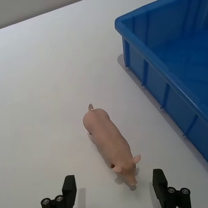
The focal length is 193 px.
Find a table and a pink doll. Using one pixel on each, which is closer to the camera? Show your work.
Table: pixel (14, 97), depth ~ 29.2 cm
Pink doll: pixel (107, 138), depth ~ 19.7 cm
Compare the depths: 19.7 < 29.2
Closer: pink doll
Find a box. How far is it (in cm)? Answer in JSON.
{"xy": [170, 100], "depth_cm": 22.5}
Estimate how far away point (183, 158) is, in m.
0.222
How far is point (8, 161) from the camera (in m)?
0.236
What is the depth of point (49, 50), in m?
0.345
